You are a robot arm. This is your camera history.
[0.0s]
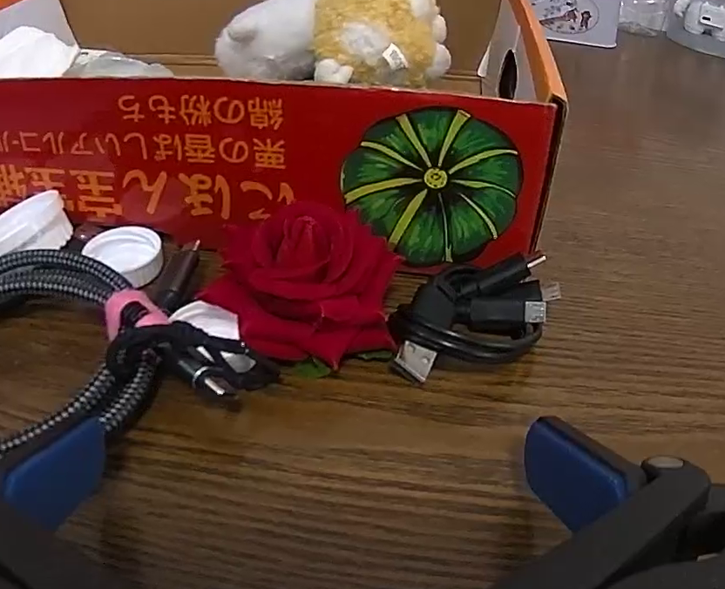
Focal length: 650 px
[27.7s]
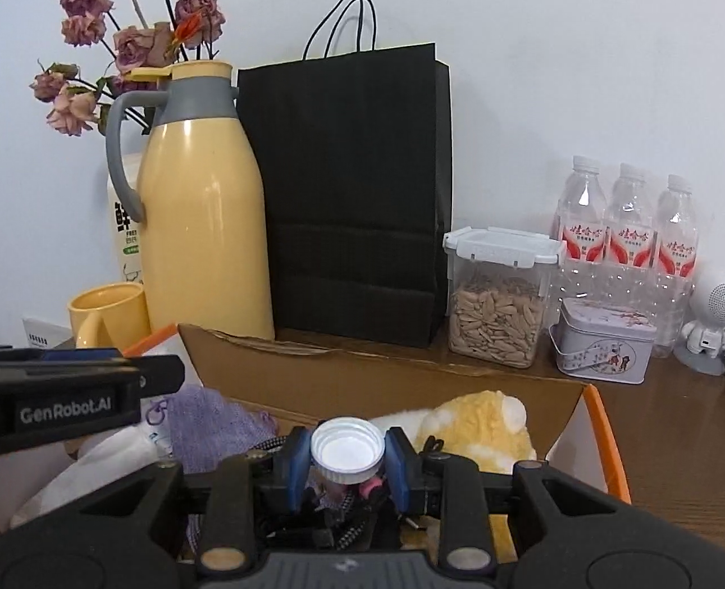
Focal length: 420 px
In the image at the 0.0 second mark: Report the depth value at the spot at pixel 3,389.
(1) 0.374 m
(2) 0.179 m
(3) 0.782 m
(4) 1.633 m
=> (2)
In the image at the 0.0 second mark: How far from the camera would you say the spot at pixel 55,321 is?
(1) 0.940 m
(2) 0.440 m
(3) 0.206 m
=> (3)
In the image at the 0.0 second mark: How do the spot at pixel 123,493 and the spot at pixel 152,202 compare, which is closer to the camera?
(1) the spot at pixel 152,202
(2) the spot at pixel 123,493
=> (2)
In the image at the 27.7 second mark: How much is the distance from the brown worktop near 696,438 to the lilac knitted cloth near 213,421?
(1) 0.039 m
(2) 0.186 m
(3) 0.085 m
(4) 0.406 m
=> (4)
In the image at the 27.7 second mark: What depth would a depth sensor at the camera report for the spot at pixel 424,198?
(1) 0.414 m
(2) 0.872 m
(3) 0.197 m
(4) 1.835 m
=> (1)
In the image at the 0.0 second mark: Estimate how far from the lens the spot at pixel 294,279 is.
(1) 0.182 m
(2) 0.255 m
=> (1)
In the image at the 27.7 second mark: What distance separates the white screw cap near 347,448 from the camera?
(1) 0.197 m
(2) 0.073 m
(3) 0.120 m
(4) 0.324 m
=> (3)
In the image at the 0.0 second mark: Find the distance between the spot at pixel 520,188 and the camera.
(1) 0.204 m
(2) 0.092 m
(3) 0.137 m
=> (1)
